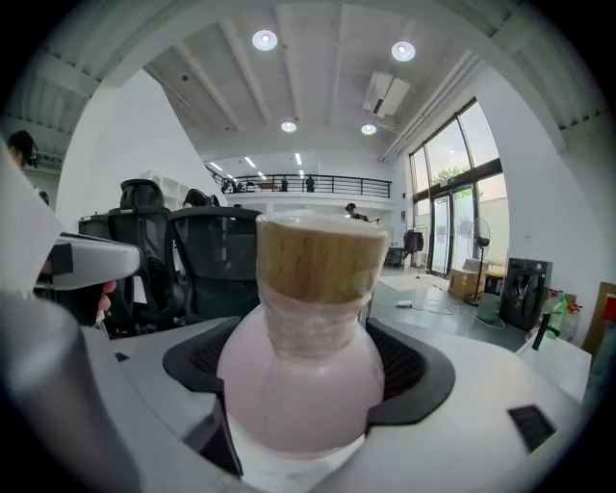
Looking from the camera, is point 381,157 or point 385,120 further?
point 381,157

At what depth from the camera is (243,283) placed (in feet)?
2.148

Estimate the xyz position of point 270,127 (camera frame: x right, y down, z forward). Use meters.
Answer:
(-1.319, -4.376, 4.433)

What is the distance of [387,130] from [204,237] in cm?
641.8

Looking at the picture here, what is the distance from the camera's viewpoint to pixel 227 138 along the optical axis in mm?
4409

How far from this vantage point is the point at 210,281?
2.104 feet

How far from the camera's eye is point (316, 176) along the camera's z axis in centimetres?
527.4

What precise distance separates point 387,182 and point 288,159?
13.210 feet

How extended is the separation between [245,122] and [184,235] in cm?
601.5

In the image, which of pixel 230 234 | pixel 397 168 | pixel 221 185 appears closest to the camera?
pixel 230 234

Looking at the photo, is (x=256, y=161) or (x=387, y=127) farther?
(x=256, y=161)

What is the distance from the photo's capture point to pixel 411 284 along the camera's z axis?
8.829 ft

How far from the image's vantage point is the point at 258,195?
5.371 metres

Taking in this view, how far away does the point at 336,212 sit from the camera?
5370 mm

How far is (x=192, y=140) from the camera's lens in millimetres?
3986

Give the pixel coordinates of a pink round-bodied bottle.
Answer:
[300, 391]

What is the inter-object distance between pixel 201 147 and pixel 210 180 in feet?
10.860

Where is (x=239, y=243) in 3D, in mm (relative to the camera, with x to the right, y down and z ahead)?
(-277, -13, 567)
